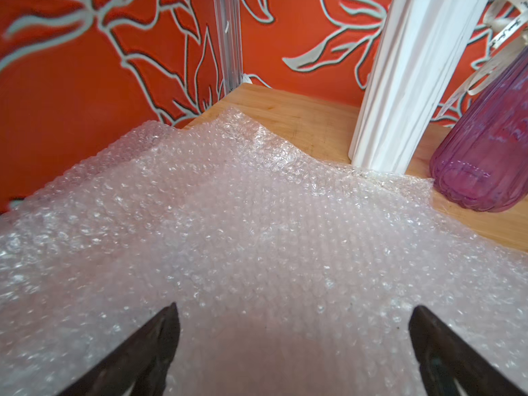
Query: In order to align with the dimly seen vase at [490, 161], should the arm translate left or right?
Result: Right, that's it.
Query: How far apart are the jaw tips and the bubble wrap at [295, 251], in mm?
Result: Something like 102mm.
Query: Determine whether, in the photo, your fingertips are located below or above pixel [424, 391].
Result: In the photo, the fingertips are above pixel [424, 391].
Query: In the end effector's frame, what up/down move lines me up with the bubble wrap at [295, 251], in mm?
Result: Shift 47mm down.
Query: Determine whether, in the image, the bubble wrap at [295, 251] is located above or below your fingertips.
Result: In the image, the bubble wrap at [295, 251] is above the fingertips.
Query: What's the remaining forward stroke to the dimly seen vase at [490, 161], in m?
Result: 0.165m more.
